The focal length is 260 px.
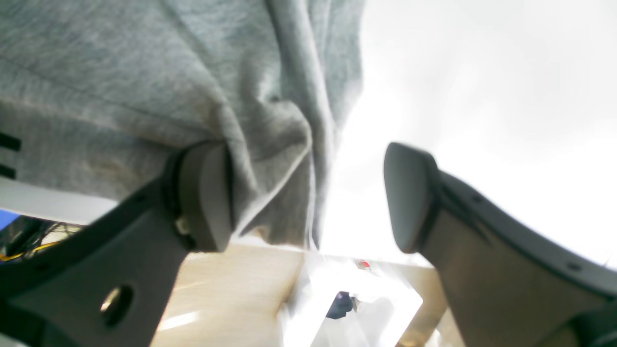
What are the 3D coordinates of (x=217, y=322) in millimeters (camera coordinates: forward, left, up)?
(1202, 421, -680)

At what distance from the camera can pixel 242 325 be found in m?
1.25

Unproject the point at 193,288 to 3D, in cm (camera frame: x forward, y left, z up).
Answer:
(110.1, 48.4, -48.1)

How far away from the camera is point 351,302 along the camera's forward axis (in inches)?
48.70

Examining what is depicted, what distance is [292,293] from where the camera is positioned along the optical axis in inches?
48.40

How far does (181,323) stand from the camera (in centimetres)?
115.4

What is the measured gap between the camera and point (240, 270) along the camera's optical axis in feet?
3.69

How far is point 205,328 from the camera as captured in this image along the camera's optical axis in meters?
1.20

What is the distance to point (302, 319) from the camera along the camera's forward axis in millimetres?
1055

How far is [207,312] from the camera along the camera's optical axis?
1.17 metres

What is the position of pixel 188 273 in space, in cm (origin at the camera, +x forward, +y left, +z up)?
(106.7, 49.0, -40.2)

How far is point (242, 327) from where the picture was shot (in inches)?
49.37
